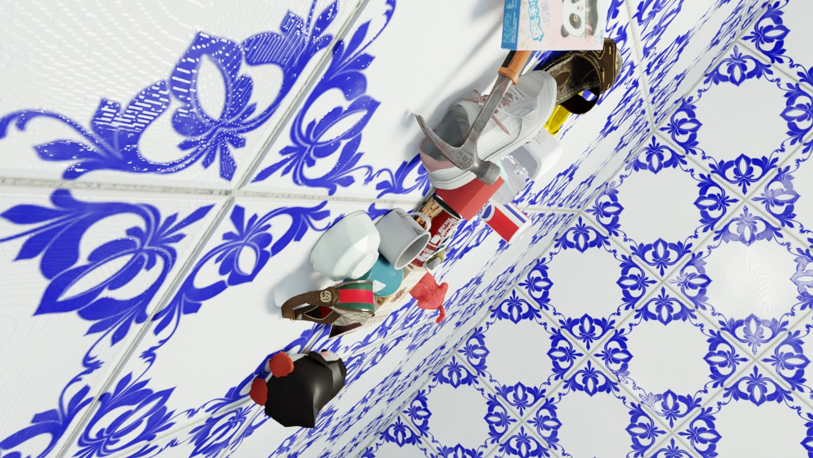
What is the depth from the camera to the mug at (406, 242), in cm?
97.0
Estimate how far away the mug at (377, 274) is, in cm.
99.3
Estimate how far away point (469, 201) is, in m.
1.016
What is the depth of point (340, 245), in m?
0.847
